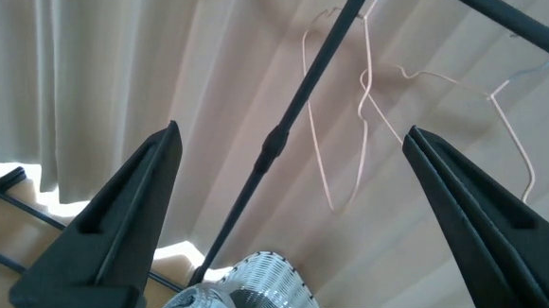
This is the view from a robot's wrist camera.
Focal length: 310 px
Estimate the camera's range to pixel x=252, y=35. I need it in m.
0.629
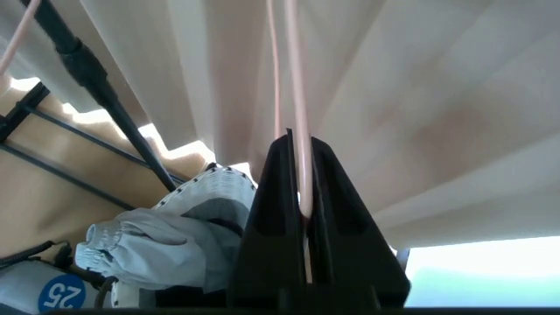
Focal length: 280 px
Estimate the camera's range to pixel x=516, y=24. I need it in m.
0.334
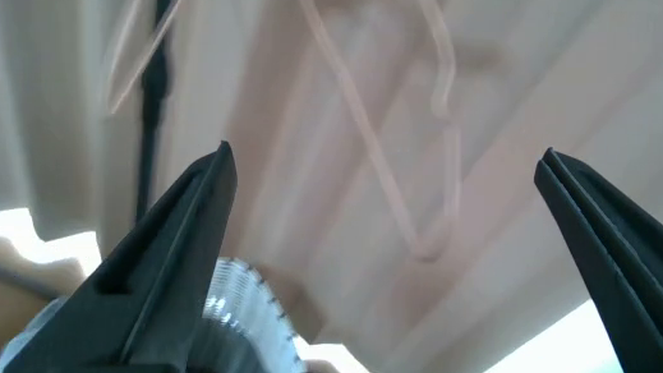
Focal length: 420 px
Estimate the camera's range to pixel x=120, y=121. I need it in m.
0.814
